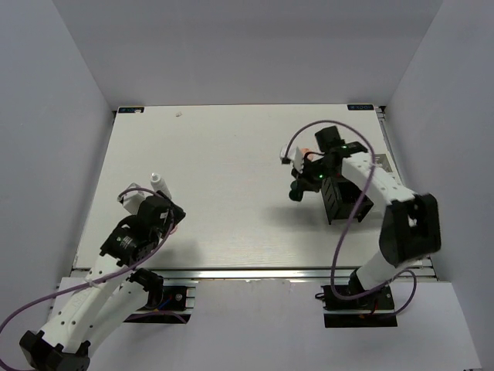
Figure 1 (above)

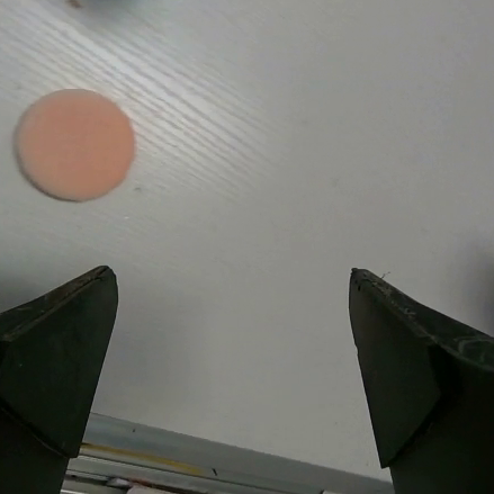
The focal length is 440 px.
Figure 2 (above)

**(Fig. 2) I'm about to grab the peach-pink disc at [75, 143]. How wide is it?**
~0.062 m

